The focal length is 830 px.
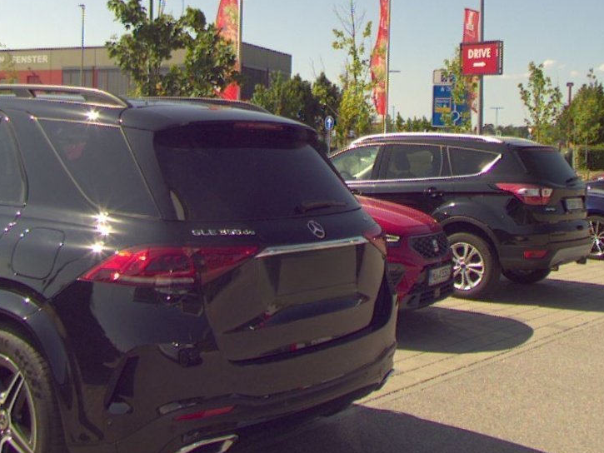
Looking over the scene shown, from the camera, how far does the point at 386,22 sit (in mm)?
24373

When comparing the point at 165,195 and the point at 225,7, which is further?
the point at 225,7

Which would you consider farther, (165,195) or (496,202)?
(496,202)

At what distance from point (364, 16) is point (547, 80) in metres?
14.4

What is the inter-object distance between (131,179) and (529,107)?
30.3m

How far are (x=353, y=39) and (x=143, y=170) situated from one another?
61.2 ft

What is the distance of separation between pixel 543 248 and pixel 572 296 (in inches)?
31.9

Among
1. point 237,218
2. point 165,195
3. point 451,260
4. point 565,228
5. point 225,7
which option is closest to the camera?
point 165,195

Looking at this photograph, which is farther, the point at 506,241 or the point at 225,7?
the point at 225,7

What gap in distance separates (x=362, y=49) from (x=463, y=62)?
190 inches

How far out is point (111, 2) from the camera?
15173 millimetres

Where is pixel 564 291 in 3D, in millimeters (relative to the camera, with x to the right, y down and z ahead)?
(2819, 663, 9496)

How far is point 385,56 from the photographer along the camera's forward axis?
24.7 meters

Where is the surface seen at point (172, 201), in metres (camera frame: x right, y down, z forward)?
(-0.52, -0.10, 3.29)

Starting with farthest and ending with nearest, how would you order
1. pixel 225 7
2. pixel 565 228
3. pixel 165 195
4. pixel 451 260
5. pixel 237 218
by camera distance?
pixel 225 7
pixel 565 228
pixel 451 260
pixel 237 218
pixel 165 195

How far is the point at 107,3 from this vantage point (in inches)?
598

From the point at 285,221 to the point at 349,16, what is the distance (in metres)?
18.8

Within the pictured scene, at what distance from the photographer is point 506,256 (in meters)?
8.73

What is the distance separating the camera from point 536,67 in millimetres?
33203

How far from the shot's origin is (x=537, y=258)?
341 inches

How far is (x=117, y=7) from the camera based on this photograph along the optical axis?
15.0 m

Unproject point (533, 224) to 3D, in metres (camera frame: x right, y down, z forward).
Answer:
(2.28, -0.04, 8.61)

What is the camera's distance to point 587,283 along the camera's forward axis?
10.2 meters
